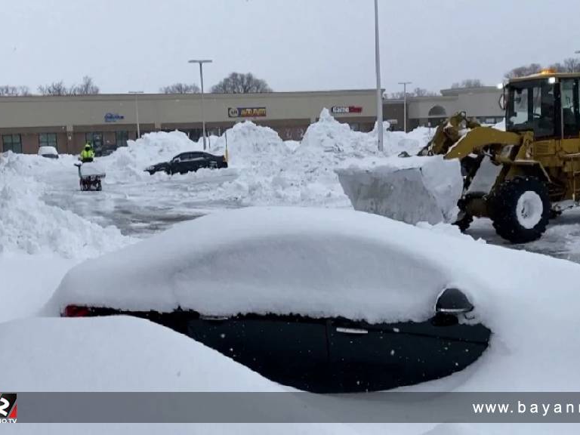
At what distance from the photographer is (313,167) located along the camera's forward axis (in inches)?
1167

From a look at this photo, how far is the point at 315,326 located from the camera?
440 cm

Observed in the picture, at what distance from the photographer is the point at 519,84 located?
13.7 metres

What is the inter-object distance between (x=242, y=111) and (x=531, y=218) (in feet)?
209

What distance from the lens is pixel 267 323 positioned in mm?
4487

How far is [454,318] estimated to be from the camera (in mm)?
4221

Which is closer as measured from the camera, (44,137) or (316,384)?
(316,384)

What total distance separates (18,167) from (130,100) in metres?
32.0

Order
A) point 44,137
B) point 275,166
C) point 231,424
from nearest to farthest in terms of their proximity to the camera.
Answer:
1. point 231,424
2. point 275,166
3. point 44,137

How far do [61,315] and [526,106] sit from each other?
1100cm

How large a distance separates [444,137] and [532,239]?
8.63 feet

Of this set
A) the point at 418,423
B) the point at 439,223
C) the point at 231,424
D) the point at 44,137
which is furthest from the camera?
the point at 44,137

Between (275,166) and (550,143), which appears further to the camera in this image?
(275,166)

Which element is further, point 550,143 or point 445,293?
point 550,143

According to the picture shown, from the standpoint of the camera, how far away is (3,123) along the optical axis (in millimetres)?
70416

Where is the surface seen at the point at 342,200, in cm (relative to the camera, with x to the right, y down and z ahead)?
(147, -48, 1992)

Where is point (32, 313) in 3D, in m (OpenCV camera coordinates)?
(-2.71, 1.01, 7.45)

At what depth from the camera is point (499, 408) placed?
3.81 m

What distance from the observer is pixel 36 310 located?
749cm

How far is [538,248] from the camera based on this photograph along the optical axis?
11.9 meters

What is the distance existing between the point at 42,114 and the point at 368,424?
238 ft

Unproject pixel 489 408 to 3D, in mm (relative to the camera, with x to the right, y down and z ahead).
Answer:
(1074, 1025, 3831)

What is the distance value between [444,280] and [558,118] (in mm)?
10131
